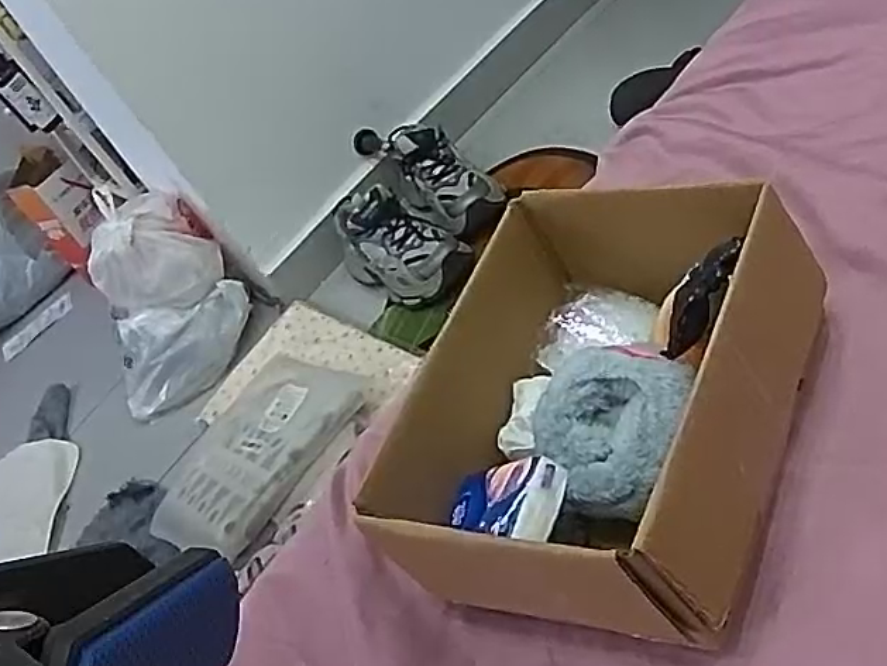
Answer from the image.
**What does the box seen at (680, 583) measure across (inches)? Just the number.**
7.1

